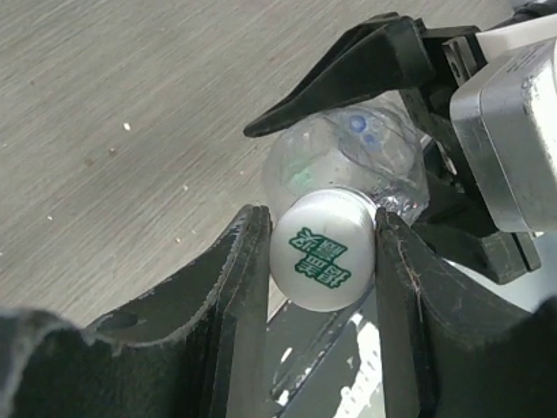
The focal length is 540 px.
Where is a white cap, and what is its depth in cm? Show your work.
Pixel: (322, 243)
Edges: (321, 311), (324, 190)
Size in pixels = √((324 - 321)² + (311 - 190)²) = 121 px
Physical size ≈ 3.0 cm
Distance from the camera = focal length · physical size / size in pixels = 540 · 3.0 / 121 = 13.4 cm
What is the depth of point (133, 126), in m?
0.386
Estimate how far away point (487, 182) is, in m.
0.140
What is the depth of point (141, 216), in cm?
38.2
